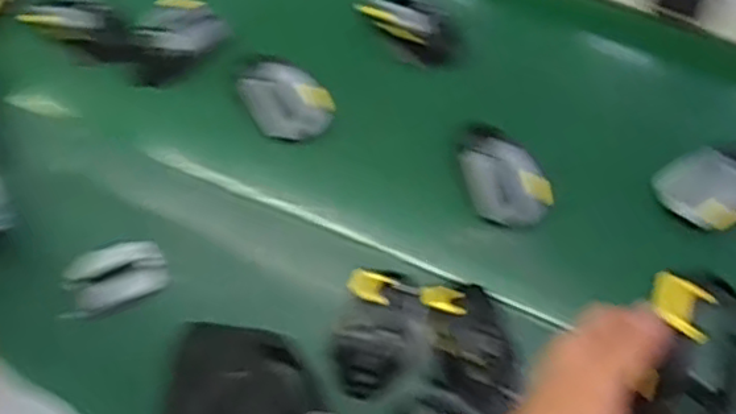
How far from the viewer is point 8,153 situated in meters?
0.759

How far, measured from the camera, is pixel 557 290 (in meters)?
1.022

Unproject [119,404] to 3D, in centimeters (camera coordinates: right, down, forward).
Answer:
(-24.0, 19.0, 71.8)

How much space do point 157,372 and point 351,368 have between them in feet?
0.646

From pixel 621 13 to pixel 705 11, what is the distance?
0.096 m

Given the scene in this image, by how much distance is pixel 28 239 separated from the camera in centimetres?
73.6

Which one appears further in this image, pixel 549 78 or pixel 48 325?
pixel 549 78

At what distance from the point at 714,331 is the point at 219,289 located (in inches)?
19.06

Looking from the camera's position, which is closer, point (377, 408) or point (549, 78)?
point (377, 408)

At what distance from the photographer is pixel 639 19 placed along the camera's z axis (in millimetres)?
860

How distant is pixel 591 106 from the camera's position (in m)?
0.936

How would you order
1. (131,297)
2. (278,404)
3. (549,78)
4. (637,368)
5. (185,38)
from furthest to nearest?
(549,78) > (185,38) > (131,297) > (278,404) > (637,368)

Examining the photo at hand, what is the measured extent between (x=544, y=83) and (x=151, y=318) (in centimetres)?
54.9

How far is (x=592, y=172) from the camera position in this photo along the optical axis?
0.979m

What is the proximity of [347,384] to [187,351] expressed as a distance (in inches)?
5.83

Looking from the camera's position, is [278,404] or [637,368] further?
[278,404]

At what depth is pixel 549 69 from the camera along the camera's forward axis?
926 millimetres

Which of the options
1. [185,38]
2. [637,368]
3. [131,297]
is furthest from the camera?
[185,38]

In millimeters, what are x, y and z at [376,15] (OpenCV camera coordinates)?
(9, -209, 813)

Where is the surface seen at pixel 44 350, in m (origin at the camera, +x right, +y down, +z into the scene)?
(-0.307, 0.136, 0.708)

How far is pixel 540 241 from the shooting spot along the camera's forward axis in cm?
101.8

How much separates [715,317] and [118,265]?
0.534 m

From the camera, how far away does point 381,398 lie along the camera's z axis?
2.231 ft
